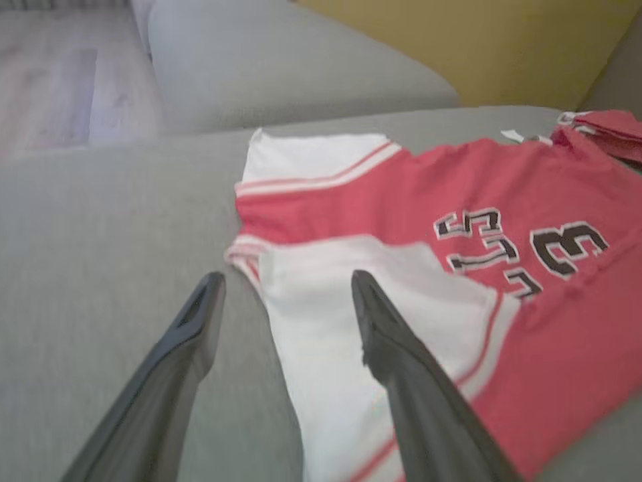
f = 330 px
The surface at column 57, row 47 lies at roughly 1672mm from the camera.
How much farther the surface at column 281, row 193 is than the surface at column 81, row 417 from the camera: 121mm.
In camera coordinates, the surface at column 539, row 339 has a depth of 189mm.
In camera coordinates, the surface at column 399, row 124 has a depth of 412mm.
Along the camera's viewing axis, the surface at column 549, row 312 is 204mm out.
